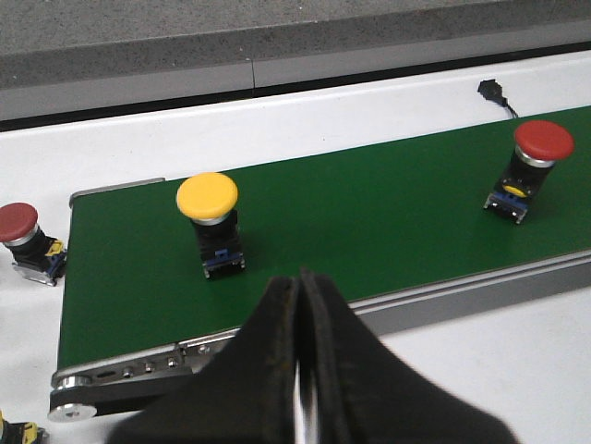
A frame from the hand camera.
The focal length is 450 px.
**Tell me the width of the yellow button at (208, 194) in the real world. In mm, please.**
37 mm

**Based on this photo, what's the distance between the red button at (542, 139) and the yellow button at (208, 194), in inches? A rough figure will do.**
9 in

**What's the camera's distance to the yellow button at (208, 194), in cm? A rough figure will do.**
27 cm

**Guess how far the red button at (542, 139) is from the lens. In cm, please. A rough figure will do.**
31 cm

